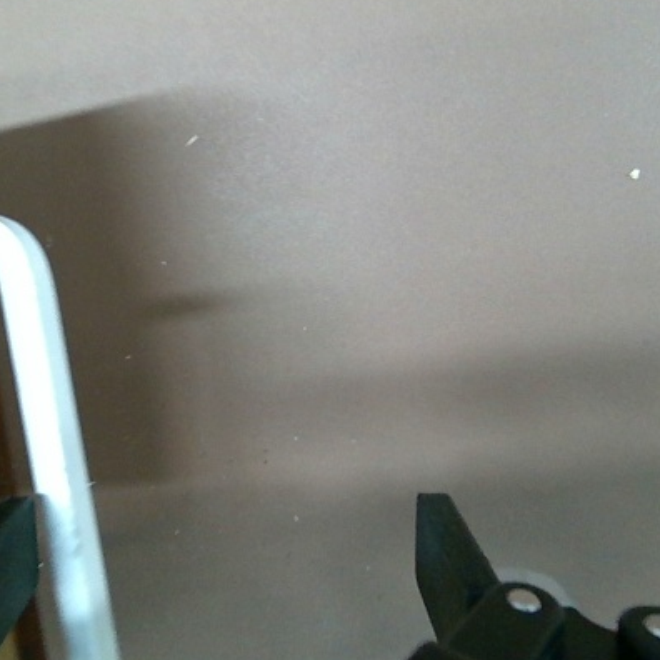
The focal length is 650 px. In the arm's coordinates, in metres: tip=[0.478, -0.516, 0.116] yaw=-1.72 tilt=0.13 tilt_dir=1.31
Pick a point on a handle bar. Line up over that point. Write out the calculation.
Handle bar: pixel (49, 370)
Spot straight below the gripper: (283, 394)
Gap right in the picture ≈ -0.037 m
Gap up in the picture ≈ 0.042 m
Picture right, in the arm's axes = (cos(yaw), sin(yaw)) = (cos(-1.72), sin(-1.72)) = (-0.149, -0.989)
Picture up, in the arm's axes = (-sin(yaw), cos(yaw)) = (0.989, -0.149)
Move = gap right * picture right + gap up * picture up = -0.037 * (-0.149, -0.989) + 0.042 * (0.989, -0.149) = (0.047, 0.030) m
New position = tip + move = (0.478, -0.516) + (0.047, 0.030) = (0.525, -0.486) m
Distance to move = sqrt(0.047^2 + 0.030^2) = 0.056 m
Lined up before the move (within 0.02 m)? 0.056 >= 0.02, so no
